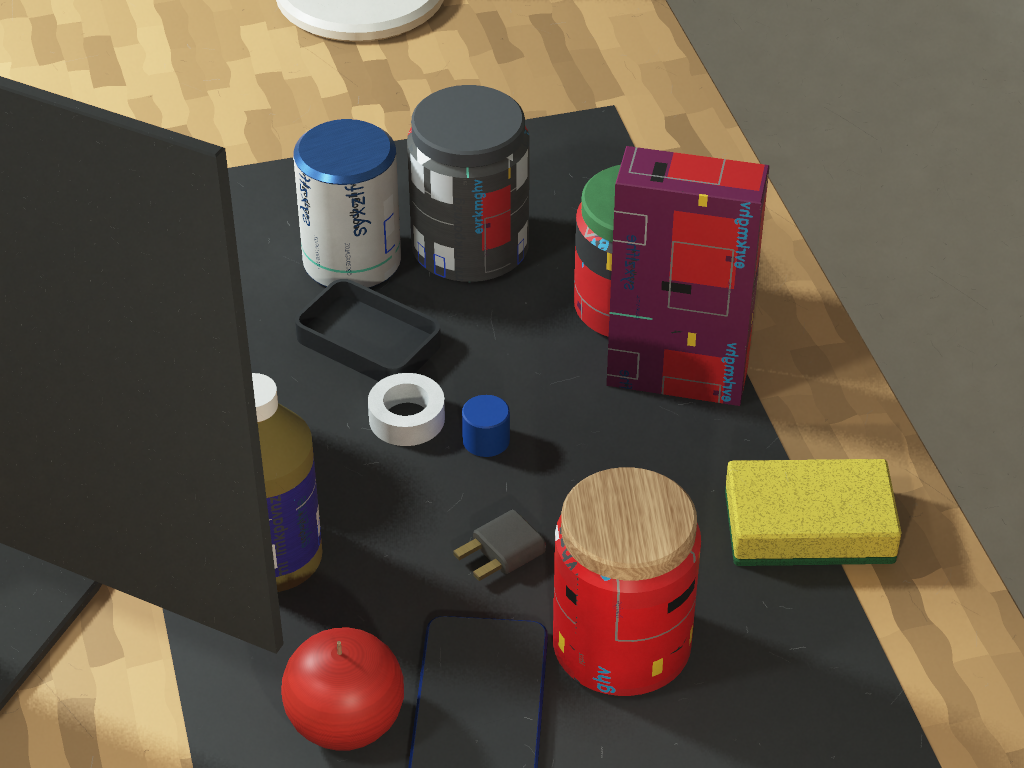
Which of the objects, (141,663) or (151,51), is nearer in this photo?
(141,663)

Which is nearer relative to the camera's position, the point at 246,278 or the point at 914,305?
the point at 246,278

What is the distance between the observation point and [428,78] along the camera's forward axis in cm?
179.1

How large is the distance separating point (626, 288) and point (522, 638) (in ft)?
0.849

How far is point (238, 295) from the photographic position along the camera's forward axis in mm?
1034

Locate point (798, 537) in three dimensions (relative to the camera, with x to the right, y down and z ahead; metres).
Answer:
(0.185, 0.099, 1.389)

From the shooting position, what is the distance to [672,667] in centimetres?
132.4

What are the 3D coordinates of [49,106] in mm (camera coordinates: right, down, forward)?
(-215, -129, 999)

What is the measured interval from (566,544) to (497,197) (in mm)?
364

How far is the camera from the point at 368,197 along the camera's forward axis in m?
1.538

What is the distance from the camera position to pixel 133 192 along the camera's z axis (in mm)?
1012

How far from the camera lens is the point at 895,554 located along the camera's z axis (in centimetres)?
140.2

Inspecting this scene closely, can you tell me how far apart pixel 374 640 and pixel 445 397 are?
276mm

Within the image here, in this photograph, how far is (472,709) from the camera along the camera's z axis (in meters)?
1.315

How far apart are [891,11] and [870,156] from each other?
369 mm

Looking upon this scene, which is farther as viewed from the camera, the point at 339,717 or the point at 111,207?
the point at 339,717

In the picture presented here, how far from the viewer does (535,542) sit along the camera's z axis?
1.403m
